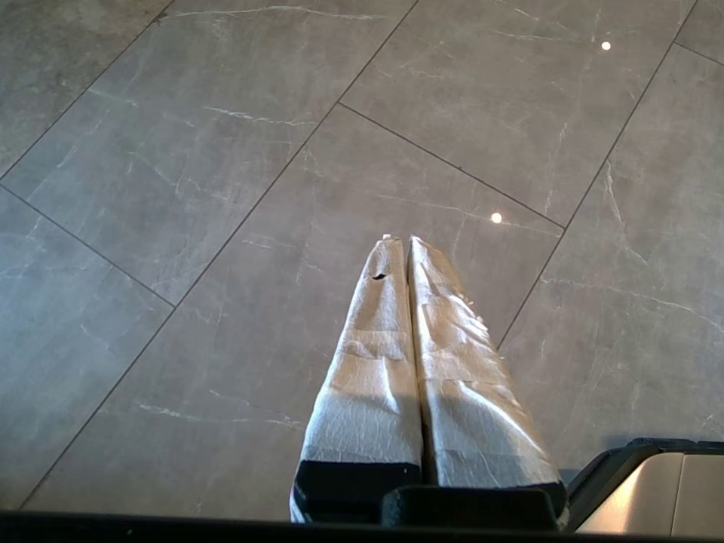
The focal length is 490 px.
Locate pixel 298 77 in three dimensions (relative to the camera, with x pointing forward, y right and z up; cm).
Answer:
(83.7, -11.0, 33.1)

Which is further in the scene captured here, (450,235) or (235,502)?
(450,235)

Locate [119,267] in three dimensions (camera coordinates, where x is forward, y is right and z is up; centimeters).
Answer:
(72.6, -36.3, 0.6)

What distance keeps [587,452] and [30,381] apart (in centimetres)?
76.5

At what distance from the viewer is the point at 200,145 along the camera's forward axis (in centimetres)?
79.3

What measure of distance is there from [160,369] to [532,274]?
0.548m

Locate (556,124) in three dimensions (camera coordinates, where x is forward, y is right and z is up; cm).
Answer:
(80.1, 31.5, 23.9)

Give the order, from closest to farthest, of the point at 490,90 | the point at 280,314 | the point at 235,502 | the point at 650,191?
the point at 235,502 < the point at 280,314 < the point at 650,191 < the point at 490,90

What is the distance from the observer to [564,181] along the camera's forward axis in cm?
76.7

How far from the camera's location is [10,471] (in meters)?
0.637

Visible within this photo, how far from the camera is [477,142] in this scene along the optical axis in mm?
792

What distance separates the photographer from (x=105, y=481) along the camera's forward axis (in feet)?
2.072

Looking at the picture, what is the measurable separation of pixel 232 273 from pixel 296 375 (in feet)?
0.590

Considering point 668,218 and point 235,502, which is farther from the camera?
point 668,218

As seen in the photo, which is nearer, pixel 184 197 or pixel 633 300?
pixel 633 300

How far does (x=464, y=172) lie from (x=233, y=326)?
0.425m

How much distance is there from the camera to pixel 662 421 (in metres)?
0.650

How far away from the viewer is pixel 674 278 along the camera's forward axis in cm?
71.4

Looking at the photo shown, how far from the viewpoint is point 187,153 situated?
78.9cm

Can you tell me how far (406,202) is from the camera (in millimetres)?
759

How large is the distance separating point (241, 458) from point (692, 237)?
2.378ft

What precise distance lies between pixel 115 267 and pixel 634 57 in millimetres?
916

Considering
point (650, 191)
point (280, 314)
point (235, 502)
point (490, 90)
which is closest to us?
point (235, 502)
